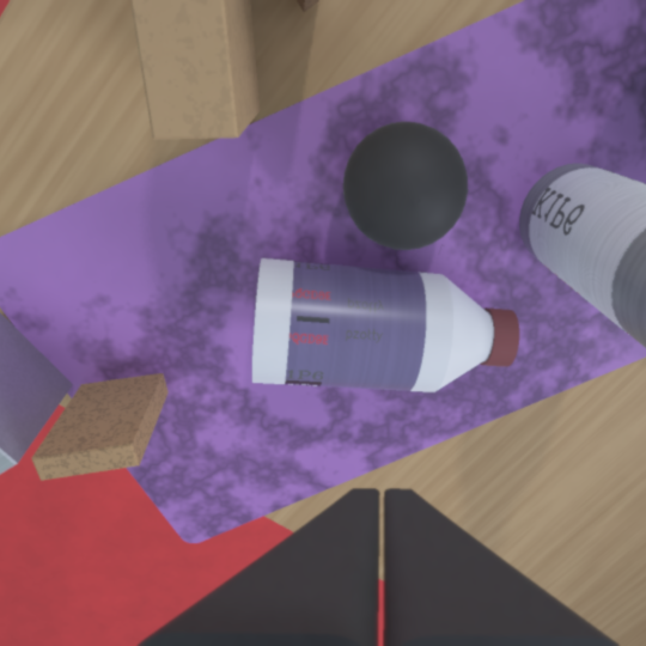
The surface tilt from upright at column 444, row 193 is 64°.
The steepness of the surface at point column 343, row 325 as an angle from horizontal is 24°.
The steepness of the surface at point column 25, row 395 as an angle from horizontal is 90°.
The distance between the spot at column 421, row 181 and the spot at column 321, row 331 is 7.8 cm.
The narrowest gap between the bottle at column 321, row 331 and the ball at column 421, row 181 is 1.3 cm.
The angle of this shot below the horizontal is 66°.
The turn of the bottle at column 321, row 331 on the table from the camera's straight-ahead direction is 80°.
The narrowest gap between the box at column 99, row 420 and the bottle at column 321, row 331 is 5.3 cm.
